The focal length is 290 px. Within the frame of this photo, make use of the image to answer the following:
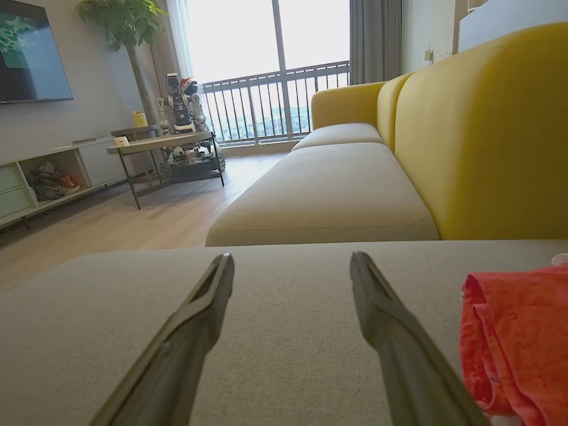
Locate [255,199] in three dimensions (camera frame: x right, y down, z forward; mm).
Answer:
(-81, -37, 845)

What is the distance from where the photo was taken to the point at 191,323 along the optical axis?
0.246 ft

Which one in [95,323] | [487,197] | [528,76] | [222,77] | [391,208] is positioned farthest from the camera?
[222,77]

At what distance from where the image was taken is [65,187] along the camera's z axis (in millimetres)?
2363

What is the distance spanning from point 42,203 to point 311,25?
3366 mm

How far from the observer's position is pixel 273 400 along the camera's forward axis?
0.739 ft

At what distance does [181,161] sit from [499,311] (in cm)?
322.8

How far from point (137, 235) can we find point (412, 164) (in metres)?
1.52

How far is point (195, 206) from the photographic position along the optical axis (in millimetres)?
2142

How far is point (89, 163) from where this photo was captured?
246.7 cm

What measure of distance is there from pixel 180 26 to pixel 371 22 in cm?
227.1

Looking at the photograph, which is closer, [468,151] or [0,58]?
[468,151]

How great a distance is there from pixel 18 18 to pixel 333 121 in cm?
264.9

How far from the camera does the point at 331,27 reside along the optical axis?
3.57 metres

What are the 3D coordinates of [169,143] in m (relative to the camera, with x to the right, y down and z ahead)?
(-0.839, -0.506, 2.194)

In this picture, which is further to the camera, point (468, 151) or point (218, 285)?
point (468, 151)

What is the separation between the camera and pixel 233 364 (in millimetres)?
261

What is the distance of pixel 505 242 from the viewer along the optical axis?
44.3 cm

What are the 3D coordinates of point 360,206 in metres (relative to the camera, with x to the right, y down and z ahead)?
(0.183, -0.014, 0.707)

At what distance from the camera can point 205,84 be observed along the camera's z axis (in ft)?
13.73

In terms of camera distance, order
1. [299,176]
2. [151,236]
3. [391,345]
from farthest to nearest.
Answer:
[151,236], [299,176], [391,345]

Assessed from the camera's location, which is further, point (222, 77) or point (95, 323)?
point (222, 77)

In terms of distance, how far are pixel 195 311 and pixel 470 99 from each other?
641 mm
